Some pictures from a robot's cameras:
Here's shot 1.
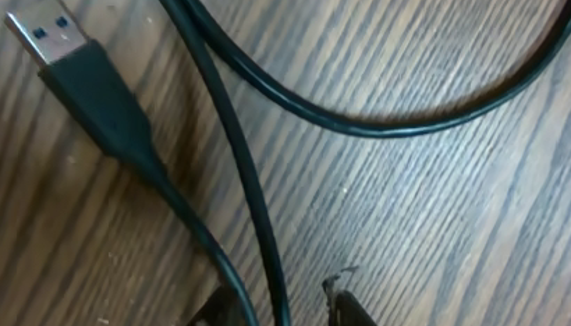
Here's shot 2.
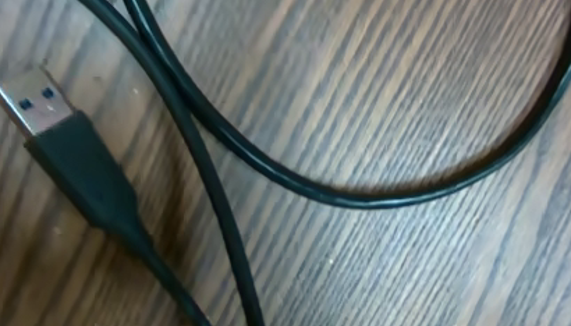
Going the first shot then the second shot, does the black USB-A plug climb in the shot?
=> no
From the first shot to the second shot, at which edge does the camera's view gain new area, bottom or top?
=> top
